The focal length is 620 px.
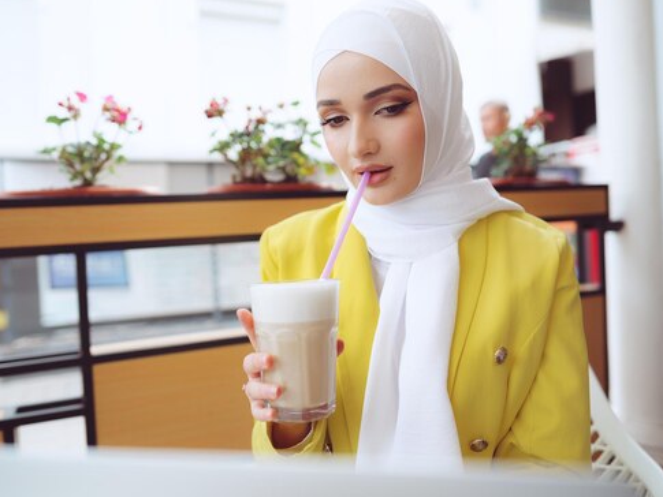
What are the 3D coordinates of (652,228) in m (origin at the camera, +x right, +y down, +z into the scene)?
(1.51, -0.09, 2.92)

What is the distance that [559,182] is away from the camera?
2926 mm

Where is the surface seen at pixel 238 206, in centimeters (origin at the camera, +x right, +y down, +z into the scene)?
(-33, -15, 220)

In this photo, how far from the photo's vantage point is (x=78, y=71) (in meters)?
5.03

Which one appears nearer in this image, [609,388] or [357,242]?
[357,242]

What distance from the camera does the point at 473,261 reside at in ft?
3.69

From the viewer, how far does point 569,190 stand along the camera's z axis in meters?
2.88

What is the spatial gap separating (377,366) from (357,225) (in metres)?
0.28

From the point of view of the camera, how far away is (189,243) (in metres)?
2.13

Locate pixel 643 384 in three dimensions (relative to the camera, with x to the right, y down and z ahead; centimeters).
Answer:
(149, 65, 298)

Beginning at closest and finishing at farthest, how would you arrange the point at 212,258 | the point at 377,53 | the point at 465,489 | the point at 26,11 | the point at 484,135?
the point at 465,489 → the point at 377,53 → the point at 484,135 → the point at 26,11 → the point at 212,258

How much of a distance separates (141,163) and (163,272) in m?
1.71

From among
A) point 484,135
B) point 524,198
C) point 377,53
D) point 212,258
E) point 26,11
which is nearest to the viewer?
point 377,53

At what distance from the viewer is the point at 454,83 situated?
1118 millimetres

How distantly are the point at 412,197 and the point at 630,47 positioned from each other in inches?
91.0

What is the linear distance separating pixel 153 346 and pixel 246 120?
889mm

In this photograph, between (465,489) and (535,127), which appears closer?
(465,489)

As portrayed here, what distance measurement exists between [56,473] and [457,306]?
33.4 inches

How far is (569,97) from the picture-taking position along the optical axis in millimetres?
6272

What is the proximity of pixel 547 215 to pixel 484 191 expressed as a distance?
1793mm

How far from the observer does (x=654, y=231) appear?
115 inches

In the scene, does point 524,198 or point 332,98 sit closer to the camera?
point 332,98

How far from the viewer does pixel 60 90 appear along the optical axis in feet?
16.2
